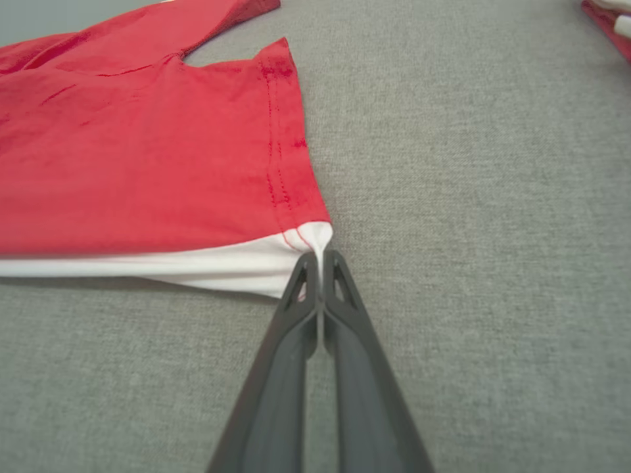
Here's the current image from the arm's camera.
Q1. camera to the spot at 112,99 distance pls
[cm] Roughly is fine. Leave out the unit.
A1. 21

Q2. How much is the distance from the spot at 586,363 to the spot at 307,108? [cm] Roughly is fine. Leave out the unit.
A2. 15

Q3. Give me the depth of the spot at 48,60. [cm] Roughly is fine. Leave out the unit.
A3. 25

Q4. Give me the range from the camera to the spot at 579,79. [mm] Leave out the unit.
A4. 152

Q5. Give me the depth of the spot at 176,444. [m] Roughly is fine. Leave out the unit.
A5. 0.10

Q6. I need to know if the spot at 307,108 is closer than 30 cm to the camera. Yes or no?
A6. Yes

